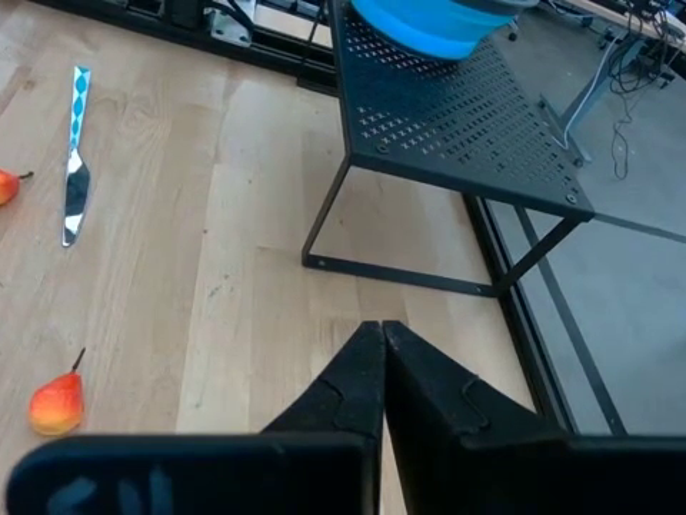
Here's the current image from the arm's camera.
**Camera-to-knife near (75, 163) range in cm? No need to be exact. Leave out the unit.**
39

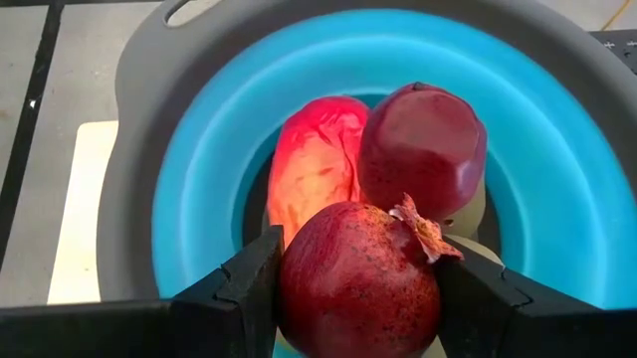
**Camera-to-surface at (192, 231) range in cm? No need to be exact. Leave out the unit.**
13

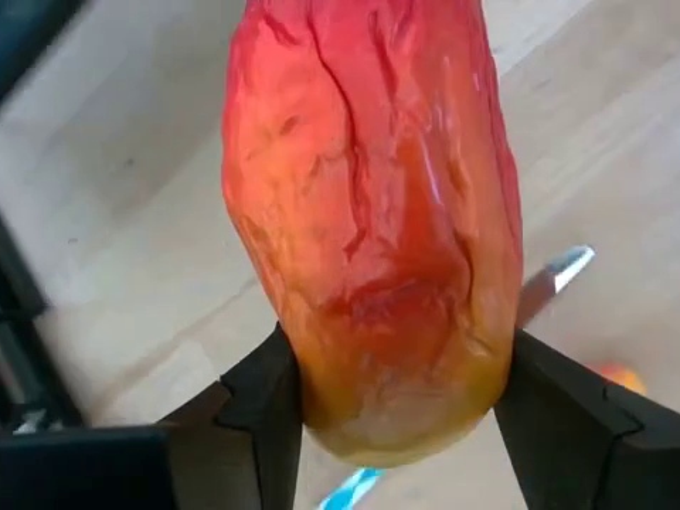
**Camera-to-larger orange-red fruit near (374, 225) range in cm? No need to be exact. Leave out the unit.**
8

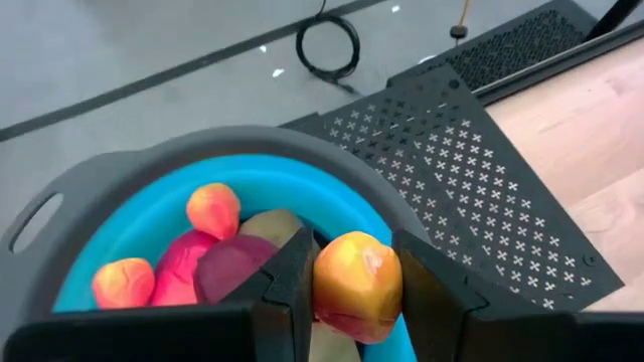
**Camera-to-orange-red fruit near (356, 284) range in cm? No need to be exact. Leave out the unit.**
8

